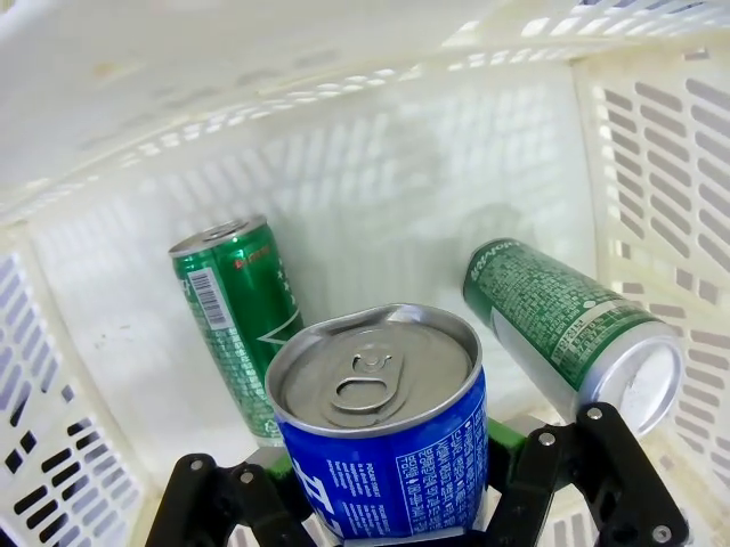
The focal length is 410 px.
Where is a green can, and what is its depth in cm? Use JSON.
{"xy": [229, 267], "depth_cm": 17.9}
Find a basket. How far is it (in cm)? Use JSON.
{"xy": [399, 133], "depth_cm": 21.1}
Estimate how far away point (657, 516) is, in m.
0.06
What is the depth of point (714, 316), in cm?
14.5
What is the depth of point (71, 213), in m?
0.21
